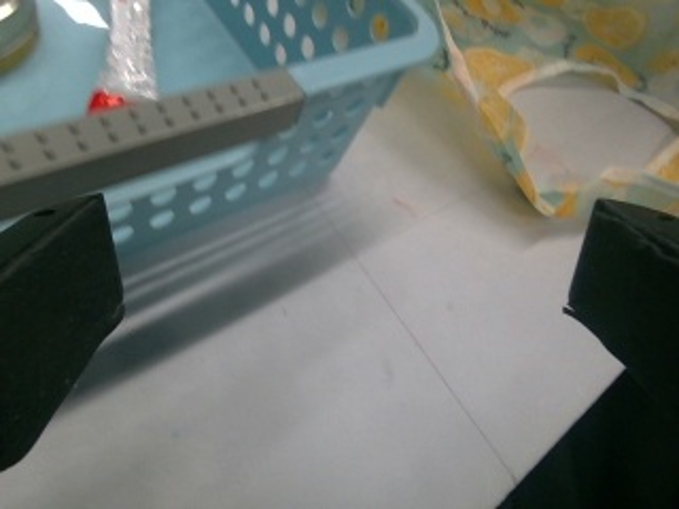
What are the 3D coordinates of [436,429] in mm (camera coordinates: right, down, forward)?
(37, 67, 179)

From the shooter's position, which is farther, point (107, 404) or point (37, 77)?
point (37, 77)

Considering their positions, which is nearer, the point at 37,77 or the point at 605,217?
the point at 605,217

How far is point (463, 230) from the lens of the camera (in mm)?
234

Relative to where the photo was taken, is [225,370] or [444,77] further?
[444,77]

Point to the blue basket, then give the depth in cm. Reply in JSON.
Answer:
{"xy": [374, 64], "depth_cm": 13.9}

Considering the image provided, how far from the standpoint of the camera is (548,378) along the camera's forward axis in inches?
8.14

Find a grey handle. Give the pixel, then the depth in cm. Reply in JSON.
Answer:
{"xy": [124, 136], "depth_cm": 9.7}

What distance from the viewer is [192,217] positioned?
171 millimetres

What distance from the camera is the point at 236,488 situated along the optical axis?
14.7cm

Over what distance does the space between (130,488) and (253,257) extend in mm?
92

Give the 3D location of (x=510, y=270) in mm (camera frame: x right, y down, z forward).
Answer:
(83, 8, 231)

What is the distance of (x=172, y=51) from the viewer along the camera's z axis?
223 millimetres

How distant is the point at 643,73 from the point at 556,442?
299 millimetres

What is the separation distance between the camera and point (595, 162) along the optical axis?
0.292m

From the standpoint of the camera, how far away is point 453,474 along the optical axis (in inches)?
6.79

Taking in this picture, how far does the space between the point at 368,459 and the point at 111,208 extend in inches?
4.76

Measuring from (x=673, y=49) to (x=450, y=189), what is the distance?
0.245m

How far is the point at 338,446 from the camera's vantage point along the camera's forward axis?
164 millimetres
